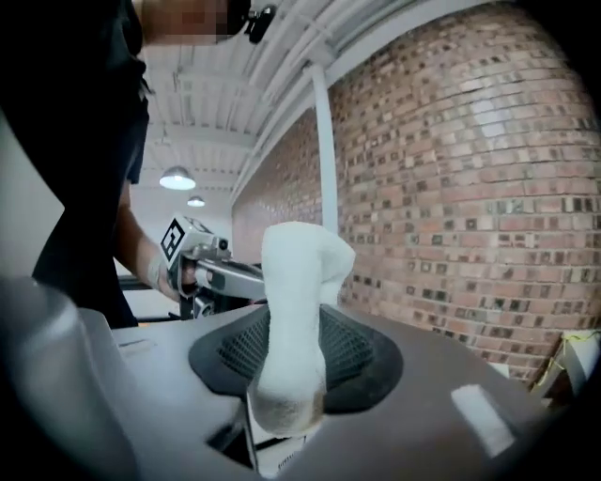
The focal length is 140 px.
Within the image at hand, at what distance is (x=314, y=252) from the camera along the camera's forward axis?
0.105 m

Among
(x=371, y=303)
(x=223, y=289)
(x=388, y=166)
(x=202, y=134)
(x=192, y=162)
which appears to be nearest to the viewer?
(x=223, y=289)

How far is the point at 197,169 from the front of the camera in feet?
9.122

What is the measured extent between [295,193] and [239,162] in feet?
7.562

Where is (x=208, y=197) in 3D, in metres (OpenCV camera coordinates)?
(-2.752, -1.136, 3.722)

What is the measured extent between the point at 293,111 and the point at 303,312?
1777 millimetres

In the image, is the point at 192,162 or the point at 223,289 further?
the point at 192,162

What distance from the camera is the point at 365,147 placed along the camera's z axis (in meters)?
0.720

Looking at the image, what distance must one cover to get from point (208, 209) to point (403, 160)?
15.061 ft

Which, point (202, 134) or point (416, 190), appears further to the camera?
point (202, 134)

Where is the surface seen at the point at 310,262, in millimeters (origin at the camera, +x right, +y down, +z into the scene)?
(7, 20, 102)

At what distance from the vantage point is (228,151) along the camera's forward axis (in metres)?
2.323

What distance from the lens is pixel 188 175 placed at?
1.351m

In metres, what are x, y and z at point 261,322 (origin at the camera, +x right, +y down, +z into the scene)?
(-0.026, 0.058, 0.084)

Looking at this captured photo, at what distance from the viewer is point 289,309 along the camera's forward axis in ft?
0.301

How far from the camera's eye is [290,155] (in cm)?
139.5

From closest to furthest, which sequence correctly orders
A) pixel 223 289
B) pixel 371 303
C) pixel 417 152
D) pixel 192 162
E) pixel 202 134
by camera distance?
1. pixel 223 289
2. pixel 417 152
3. pixel 371 303
4. pixel 202 134
5. pixel 192 162

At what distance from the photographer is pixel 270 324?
92 mm

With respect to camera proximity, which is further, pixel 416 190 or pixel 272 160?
pixel 272 160

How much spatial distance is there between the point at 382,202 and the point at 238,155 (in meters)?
2.897

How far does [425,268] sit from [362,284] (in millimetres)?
368

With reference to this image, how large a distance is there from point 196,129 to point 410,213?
108.79 inches

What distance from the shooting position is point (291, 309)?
0.301 feet
